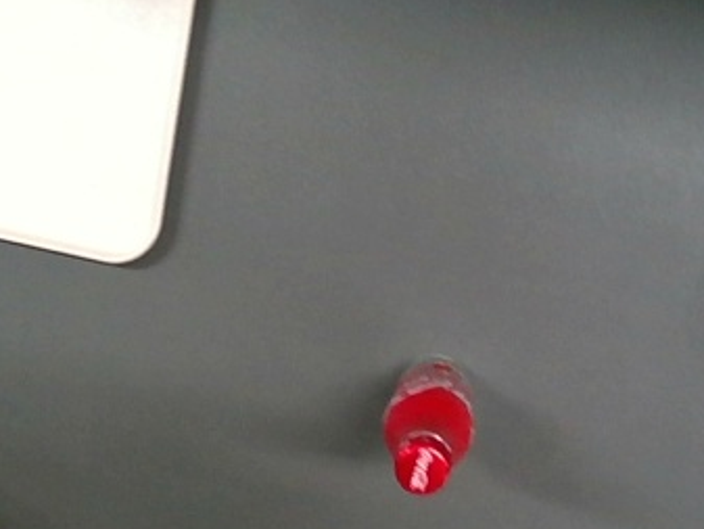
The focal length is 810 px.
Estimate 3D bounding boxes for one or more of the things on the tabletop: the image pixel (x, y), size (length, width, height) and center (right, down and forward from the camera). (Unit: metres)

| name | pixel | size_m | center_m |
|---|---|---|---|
| red bottle | [429, 421] | [0.049, 0.041, 0.193] | [0.047, 0.085, 0.476] |

